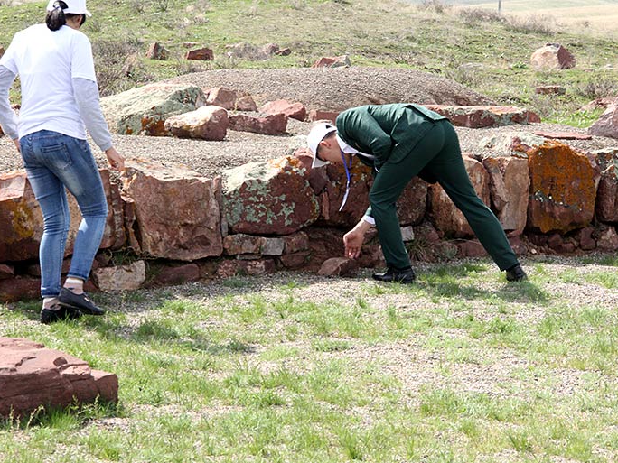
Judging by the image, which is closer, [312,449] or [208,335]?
[312,449]

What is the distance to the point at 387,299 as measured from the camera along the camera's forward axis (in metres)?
6.74

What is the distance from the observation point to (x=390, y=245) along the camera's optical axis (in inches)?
283

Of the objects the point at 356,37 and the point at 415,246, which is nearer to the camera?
the point at 415,246

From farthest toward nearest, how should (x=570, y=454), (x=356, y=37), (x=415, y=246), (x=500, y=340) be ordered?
(x=356, y=37) → (x=415, y=246) → (x=500, y=340) → (x=570, y=454)

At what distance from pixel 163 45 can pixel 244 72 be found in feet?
28.9

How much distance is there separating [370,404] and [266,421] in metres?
0.61

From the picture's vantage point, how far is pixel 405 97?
14590mm

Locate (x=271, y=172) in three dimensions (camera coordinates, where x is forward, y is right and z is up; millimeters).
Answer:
(7790, -333, 521)

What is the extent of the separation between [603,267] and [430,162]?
7.24 ft

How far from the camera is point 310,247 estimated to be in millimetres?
8062

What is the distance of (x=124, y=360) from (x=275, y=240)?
3.01 meters

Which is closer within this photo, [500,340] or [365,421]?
[365,421]

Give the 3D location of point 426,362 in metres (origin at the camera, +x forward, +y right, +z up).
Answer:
(5.18, 0.69, -0.77)

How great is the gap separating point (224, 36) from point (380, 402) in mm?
23641

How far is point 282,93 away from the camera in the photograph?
1450 centimetres

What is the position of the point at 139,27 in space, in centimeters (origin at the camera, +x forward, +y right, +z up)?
(2779, -537, 647)

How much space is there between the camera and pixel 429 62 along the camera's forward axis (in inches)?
977

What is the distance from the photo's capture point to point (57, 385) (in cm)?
398

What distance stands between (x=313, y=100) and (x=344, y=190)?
20.2ft

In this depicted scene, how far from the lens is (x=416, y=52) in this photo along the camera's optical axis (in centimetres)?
2662

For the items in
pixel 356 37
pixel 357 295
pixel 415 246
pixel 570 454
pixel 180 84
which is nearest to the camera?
pixel 570 454

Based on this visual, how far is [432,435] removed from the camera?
3.97 metres
